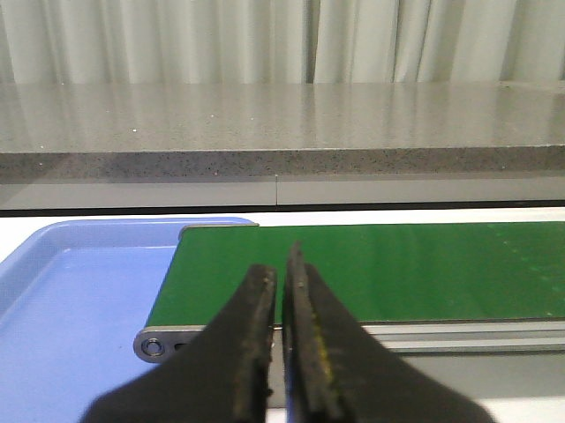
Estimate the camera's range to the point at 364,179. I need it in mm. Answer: Depth: 618 millimeters.
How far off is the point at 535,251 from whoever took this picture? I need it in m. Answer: Somewhere near 0.390 meters.
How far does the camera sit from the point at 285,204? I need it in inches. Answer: Looks like 25.1 inches.
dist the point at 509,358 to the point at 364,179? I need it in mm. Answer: Approximately 328 millimeters.
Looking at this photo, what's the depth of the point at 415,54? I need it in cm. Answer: Somewhere near 116.5 centimeters.
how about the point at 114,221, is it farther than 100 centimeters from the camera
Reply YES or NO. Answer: NO
